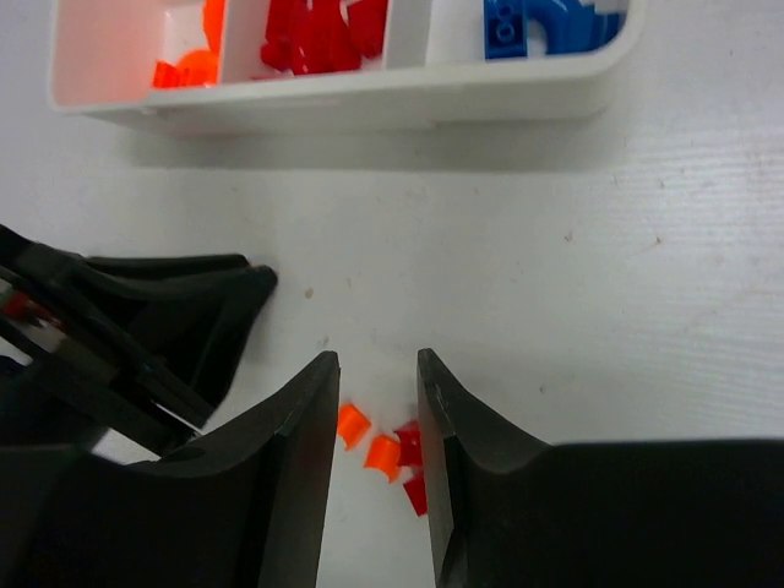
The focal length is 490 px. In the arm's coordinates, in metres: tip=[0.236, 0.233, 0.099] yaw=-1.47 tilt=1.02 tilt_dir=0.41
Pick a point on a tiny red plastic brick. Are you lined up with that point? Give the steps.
Tiny red plastic brick: at (414, 486)
Where the gripper would land if lowered straight down: (460, 351)
Gap right in the picture ≈ -0.020 m
Gap up in the picture ≈ -0.059 m
Picture right, in the arm's axes = (cos(yaw), sin(yaw)) = (cos(-1.47), sin(-1.47)) = (0.101, -0.995)
Picture up, in the arm's axes = (-sin(yaw), cos(yaw)) = (0.995, 0.101)
Move = gap right · picture right + gap up · picture up = -0.020 · (0.101, -0.995) + (-0.059) · (0.995, 0.101) = (-0.061, 0.014) m
Goal = tip + move = (0.236, 0.233) + (-0.061, 0.014) = (0.175, 0.247) m
Length of the move = √((-0.061)² + 0.014²) = 0.063 m
Lined up (within 0.02 m)? 0.063 ≥ 0.02, so no
